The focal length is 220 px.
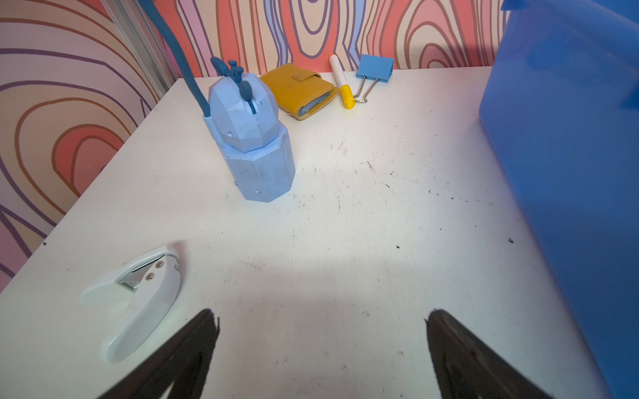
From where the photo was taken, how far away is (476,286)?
0.163m

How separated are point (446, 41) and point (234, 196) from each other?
40.5cm

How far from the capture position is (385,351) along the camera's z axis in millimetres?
143

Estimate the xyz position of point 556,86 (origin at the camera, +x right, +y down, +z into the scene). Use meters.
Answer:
(0.160, -0.070, 0.151)

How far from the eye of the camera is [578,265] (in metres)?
0.140

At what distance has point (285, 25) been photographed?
0.358 meters

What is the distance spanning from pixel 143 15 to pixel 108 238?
13.28 inches

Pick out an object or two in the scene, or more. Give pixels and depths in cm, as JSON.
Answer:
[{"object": "yellow wallet", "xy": [298, 92], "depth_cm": 29.9}, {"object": "marker", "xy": [340, 82], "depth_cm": 32.8}, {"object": "white hole punch", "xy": [138, 293], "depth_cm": 15.0}, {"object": "pale blue faceted container", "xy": [248, 138], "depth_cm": 16.5}, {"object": "blue binder clip", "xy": [375, 67], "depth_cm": 34.2}, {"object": "basket", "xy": [569, 155], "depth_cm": 14.4}]

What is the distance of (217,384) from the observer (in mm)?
138

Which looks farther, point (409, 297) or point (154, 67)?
point (154, 67)

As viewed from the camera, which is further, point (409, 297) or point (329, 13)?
point (329, 13)

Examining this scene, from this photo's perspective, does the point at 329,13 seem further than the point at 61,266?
Yes

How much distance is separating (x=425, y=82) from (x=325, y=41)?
0.566ft

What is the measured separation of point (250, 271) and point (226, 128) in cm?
10.4

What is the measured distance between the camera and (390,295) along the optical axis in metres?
0.163

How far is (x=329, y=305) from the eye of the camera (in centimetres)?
16.1

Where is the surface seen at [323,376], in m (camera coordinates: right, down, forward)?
(0.002, 0.104, 0.137)

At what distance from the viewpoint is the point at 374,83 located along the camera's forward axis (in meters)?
0.338
